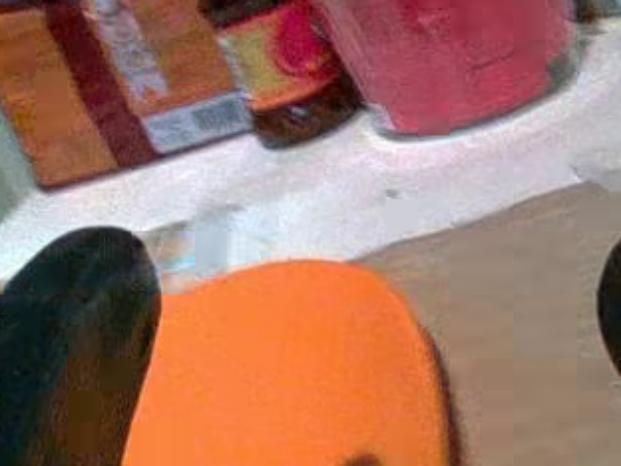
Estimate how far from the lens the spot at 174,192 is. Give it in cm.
44.2 centimetres
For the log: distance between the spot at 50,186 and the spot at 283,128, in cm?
19.1 centimetres
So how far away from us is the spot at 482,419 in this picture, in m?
0.184 metres
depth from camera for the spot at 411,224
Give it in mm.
296 millimetres
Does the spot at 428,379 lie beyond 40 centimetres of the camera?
no
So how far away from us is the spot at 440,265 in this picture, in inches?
10.1 inches
